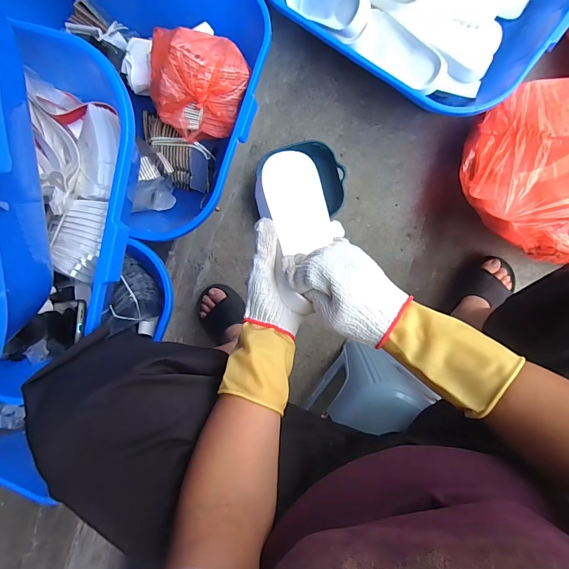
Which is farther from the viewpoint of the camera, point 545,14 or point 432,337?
point 545,14

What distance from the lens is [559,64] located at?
0.796 meters

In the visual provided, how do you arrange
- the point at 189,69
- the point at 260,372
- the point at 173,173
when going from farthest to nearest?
the point at 173,173 → the point at 189,69 → the point at 260,372

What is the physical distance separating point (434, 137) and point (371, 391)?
61.6 cm

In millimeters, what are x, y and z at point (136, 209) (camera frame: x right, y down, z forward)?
(-320, -162, 772)

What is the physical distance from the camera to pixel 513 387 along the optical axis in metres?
0.320

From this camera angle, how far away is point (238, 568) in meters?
0.274

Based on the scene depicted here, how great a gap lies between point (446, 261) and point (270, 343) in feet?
1.886

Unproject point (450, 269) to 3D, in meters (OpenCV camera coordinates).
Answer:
(0.384, -0.035, 0.827)

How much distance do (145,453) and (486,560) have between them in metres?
0.320

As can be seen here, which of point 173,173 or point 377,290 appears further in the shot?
point 173,173

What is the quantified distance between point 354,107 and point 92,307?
0.746 m

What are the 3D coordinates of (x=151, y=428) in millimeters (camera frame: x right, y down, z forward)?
(-141, 153, 380)

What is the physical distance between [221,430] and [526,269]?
2.475ft

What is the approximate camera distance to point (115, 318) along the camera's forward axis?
0.656 m

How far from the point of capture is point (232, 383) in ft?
1.343

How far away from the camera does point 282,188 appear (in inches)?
19.63

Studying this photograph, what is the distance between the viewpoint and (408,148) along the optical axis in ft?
2.797

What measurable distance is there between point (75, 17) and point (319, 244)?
0.755 metres

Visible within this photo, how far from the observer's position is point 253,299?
1.481 feet

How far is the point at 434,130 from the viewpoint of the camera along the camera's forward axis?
831 mm

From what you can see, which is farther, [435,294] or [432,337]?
[435,294]

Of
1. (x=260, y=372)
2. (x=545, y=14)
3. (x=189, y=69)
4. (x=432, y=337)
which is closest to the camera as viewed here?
(x=432, y=337)
